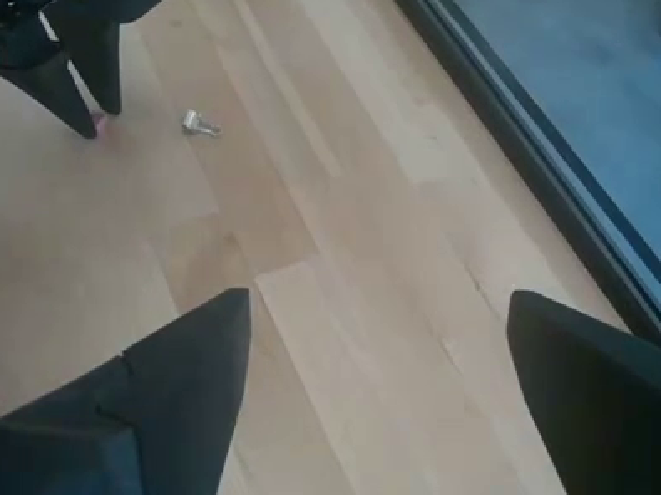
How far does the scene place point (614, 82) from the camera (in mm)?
2117

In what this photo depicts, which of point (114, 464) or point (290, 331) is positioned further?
point (290, 331)

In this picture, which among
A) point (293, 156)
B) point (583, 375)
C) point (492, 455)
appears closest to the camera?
point (583, 375)

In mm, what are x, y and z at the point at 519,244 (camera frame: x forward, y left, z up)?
(395, -136, 2)

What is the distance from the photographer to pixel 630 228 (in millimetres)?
1728

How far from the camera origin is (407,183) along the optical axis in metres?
0.394

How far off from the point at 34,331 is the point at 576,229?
0.360 m

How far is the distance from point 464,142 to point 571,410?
0.370 m

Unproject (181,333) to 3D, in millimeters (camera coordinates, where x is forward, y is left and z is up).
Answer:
(87, 23, -13)

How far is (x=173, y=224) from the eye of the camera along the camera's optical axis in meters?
0.323

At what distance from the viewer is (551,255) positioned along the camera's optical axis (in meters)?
0.400

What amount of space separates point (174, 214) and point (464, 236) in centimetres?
19.5

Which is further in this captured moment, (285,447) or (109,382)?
(285,447)

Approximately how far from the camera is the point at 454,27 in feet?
1.535

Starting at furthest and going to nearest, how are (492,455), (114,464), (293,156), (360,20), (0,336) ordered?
(360,20) > (293,156) > (492,455) > (0,336) > (114,464)

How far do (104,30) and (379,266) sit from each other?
21.2 cm

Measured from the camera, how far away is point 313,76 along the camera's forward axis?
0.420 meters

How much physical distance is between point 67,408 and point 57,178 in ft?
0.948

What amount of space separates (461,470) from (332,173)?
20.2 cm

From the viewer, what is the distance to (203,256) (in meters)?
0.319

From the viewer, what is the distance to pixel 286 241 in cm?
34.1

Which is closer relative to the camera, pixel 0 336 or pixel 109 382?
pixel 109 382

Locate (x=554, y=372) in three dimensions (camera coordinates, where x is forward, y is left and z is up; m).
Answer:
(0.089, -0.036, -0.020)
